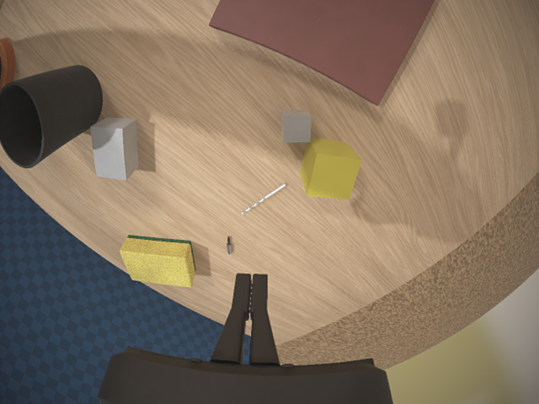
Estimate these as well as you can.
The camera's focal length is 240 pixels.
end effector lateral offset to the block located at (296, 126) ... 34 mm right
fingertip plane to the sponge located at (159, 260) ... 132 mm
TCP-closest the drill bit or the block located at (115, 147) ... the drill bit
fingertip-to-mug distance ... 224 mm
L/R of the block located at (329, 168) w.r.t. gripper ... right
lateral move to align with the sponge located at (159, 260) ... 150 mm left
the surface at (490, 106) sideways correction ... 339 mm right
